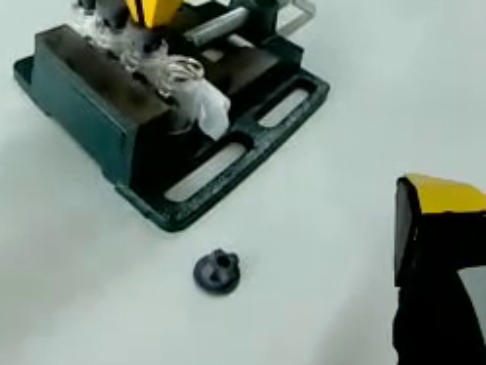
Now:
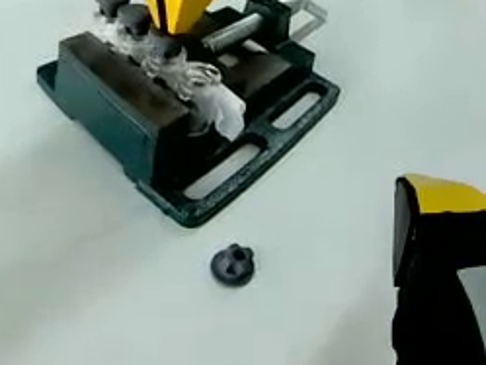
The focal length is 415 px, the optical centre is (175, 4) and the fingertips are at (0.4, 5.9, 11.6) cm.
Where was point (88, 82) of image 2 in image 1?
[65, 78]
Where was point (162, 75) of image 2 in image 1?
[142, 69]
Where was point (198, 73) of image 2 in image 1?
[179, 67]
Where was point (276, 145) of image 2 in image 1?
[262, 144]
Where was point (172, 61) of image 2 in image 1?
[152, 55]
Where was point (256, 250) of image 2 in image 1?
[241, 256]
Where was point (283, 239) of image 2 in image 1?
[272, 243]
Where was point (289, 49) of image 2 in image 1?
[276, 44]
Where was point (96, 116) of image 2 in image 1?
[73, 113]
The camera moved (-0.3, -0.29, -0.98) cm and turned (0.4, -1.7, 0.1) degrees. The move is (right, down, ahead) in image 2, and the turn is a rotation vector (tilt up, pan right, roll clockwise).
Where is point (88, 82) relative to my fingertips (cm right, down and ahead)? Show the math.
Same point in image 1: (65, 78)
Lens distortion: too large to triangulate
Depth ≈ 19.4 cm
Right of the camera ≈ -4.2 cm
Down from the camera ≈ 3.8 cm
From the fingertips = (right, down, depth) - fingertips = (-4.2, 3.8, 19.4) - (0.4, 5.9, 11.6) = (-4.6, -2.1, 7.8) cm
If I closed now, would that point be between the fingertips? no
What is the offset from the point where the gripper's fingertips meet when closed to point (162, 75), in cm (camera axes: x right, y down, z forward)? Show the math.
Same point in image 1: (142, 69)
Lens distortion: small
Corrected for the turn = (142, 69) rotated by (-0.4, 1.7, -0.1) degrees = (154, 72)
Shift in x = 154 - 162 = -8 px, too small to triangulate
Depth ≈ 19.2 cm
Right of the camera = (x - centre x) · depth / focal length = (162 - 175) · 19.2 / 415 = -0.6 cm
Down from the camera = (y - centre y) · depth / focal length = (75 - 4) · 19.2 / 415 = 3.3 cm
From the fingertips = (right, down, depth) - fingertips = (-0.6, 3.3, 19.2) - (0.4, 5.9, 11.6) = (-1.0, -2.6, 7.6) cm
If I closed now, would that point be between the fingertips? no
